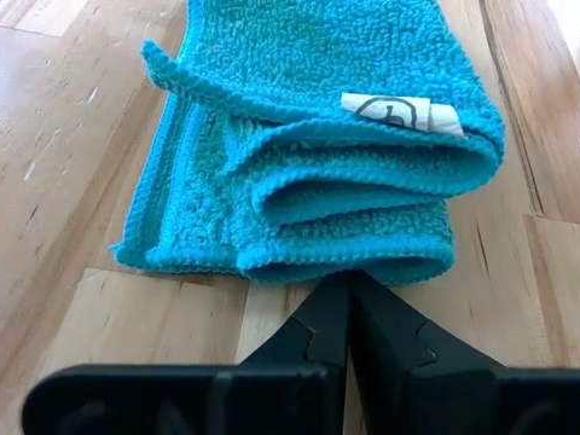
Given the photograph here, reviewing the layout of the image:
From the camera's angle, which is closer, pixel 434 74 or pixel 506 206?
pixel 434 74

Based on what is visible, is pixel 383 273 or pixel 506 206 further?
pixel 506 206

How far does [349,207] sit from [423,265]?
26mm

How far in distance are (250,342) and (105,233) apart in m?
0.053

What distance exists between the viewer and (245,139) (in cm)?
9.0

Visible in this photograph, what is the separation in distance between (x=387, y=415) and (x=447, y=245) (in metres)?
0.041

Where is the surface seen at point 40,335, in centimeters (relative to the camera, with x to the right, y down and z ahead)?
(-6.2, 2.9, 10.1)

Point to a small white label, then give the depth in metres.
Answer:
(399, 115), 0.082 metres

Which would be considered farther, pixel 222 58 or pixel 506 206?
pixel 506 206

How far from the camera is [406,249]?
8.7cm

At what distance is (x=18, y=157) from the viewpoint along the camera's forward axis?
5.06 inches

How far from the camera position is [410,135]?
8.2 centimetres

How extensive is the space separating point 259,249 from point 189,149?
0.150ft

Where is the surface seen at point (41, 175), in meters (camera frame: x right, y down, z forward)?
(-0.076, -0.013, 0.126)

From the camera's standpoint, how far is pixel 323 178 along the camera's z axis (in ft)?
0.277

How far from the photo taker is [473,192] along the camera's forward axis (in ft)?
0.445

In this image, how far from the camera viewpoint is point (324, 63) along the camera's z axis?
0.322 ft

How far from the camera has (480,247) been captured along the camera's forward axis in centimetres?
12.4
